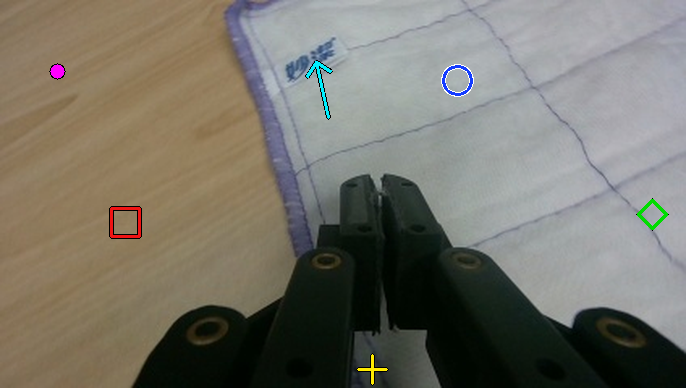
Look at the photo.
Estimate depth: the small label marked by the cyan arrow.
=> Somewhere near 5.7 inches.
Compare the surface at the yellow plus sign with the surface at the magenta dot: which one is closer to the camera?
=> Going with the surface at the yellow plus sign.
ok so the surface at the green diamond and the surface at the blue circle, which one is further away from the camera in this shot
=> I'd go with the surface at the blue circle.
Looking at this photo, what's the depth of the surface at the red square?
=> The depth is 4.8 inches.
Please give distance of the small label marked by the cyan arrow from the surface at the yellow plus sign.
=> roughly 4.5 inches
